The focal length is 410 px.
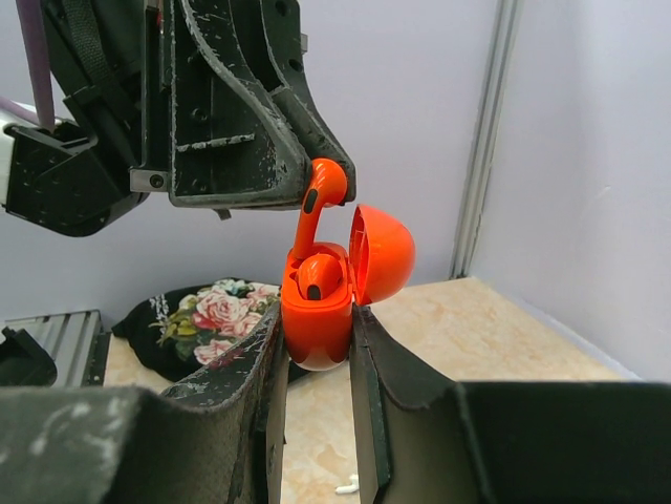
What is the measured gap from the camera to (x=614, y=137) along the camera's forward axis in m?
0.60

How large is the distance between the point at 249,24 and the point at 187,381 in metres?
0.16

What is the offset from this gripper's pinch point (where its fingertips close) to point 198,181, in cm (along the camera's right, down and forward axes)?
(-5.5, -5.2, 2.7)

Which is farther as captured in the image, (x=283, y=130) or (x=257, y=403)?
(x=283, y=130)

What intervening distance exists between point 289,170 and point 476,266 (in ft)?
2.82

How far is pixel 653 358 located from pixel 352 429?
0.45 metres

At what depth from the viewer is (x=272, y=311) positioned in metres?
0.13

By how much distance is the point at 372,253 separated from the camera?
0.369 ft

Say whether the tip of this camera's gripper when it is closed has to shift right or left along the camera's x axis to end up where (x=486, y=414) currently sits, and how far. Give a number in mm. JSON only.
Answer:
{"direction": "right", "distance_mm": 16}

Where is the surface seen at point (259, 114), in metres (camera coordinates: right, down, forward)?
(-0.026, -0.048, 0.140)

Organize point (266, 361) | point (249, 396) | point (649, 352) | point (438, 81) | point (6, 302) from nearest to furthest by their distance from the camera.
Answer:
point (249, 396)
point (266, 361)
point (649, 352)
point (6, 302)
point (438, 81)

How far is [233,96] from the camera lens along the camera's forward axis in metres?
0.16

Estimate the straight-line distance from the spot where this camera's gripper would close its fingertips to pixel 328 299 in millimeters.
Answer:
37

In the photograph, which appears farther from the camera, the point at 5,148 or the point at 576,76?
the point at 576,76

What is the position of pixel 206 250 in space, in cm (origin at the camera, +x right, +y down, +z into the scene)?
(-22.5, -0.9, 71.5)

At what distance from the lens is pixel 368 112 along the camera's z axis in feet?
2.38

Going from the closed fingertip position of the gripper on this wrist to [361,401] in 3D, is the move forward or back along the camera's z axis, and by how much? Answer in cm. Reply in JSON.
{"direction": "back", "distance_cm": 5.2}

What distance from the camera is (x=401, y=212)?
2.738 ft

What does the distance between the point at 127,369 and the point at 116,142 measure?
1.364 ft

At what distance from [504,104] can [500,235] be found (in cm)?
25.6

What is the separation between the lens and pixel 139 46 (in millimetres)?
226

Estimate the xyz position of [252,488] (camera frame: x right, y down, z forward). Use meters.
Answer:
(-0.015, 0.042, 0.073)

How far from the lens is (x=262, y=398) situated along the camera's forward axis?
0.08 meters

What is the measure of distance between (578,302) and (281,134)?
71.3 cm

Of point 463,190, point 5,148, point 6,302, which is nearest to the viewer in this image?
point 5,148

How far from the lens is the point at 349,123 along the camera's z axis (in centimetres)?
72.0

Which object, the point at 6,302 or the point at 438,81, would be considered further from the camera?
the point at 438,81
